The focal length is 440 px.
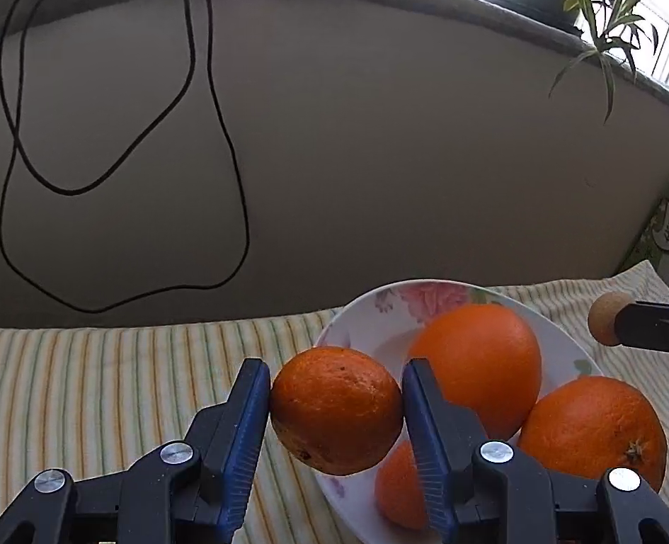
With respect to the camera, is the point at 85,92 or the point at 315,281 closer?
the point at 85,92

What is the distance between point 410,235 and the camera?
20.21 inches

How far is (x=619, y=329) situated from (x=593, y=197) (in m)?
0.538

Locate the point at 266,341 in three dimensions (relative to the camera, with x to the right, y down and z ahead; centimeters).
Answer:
(-3.7, 3.8, 23.5)

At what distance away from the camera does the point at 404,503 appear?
13.9cm

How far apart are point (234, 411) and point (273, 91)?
0.317 meters

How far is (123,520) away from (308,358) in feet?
0.214

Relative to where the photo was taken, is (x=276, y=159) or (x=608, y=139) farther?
(x=608, y=139)

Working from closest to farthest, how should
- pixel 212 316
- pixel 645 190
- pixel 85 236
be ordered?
pixel 85 236 < pixel 212 316 < pixel 645 190

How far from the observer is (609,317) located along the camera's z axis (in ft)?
0.517

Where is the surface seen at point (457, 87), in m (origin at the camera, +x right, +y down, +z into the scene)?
(0.124, -0.185, 0.399)

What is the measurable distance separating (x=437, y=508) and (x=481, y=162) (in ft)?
1.513

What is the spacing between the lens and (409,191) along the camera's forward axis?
18.45 inches

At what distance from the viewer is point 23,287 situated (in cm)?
37.6

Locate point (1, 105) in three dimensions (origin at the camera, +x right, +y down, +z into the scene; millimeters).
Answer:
(-276, -134, 261)

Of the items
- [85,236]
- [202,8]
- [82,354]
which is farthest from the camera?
[85,236]

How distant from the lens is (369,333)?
0.728ft

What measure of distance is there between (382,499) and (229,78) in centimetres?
32.2

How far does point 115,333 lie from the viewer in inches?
8.44

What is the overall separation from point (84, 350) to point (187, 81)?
0.700 feet

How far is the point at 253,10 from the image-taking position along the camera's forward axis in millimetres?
295

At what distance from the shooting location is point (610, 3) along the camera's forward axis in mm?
296

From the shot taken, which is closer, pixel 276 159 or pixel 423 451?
pixel 423 451
